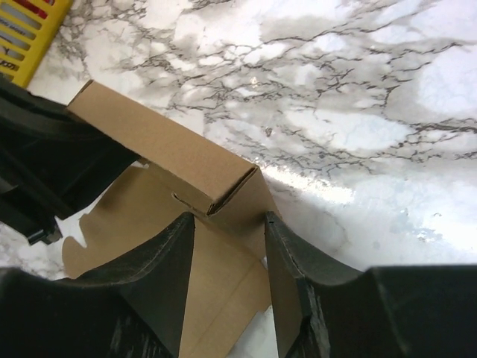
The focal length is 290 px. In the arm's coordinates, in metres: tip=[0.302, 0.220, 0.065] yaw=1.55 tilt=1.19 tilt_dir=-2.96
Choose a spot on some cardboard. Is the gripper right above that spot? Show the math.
Cardboard: at (192, 175)
Going straight down, the gripper lands at: (264, 228)
Gap right in the image ≈ 0.000 m
Gap up in the image ≈ 0.015 m
Image right, in the arm's axes = (cos(yaw), sin(yaw)) = (cos(1.55), sin(1.55)) = (0.021, 1.000)
Image up, in the arm's axes = (-sin(yaw), cos(yaw)) = (-1.000, 0.021)
Move = gap right × image right + gap up × image up = 0.000 × (0.021, 1.000) + 0.015 × (-1.000, 0.021) = (-0.015, 0.000) m
New position = tip + move = (0.302, 0.220) + (-0.015, 0.000) = (0.287, 0.220) m
Distance to move = √((-0.015)² + 0.000²) = 0.015 m
Lined up (within 0.02 m)? 0.015 < 0.02, so yes
